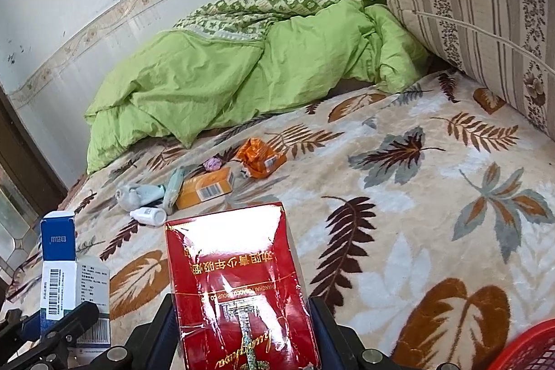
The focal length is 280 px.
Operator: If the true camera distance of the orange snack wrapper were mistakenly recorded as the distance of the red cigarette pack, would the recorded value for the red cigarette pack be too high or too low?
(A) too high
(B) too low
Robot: (A)
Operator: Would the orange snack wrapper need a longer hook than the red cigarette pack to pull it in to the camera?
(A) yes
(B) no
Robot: (A)
